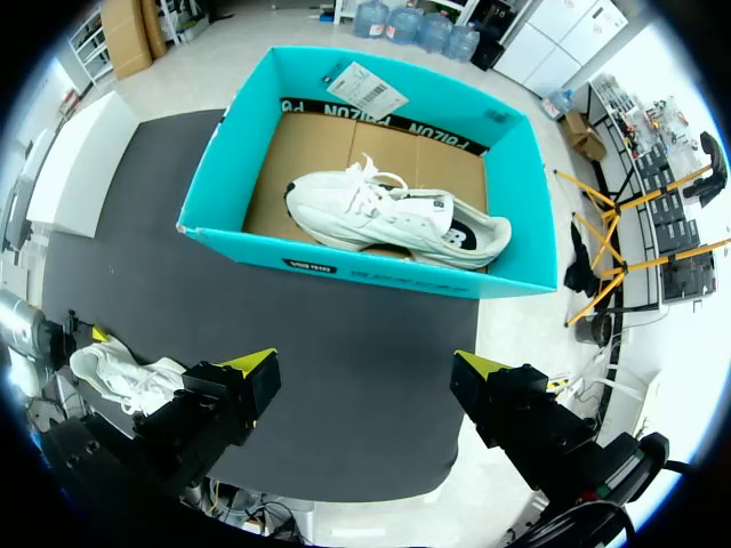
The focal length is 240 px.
Camera-wise, the spot at pixel (x=527, y=172) or the spot at pixel (x=479, y=75), which is closer? Format: JSON -> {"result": "spot at pixel (x=527, y=172)"}
Estimate the real-world distance between the spot at pixel (x=527, y=172) and the spot at pixel (x=479, y=75). I need it in cm. Format: JSON -> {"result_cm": 231.6}
Estimate the distance between the camera and the spot at pixel (x=306, y=80). I need it in cm. Format: JSON -> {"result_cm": 28.0}
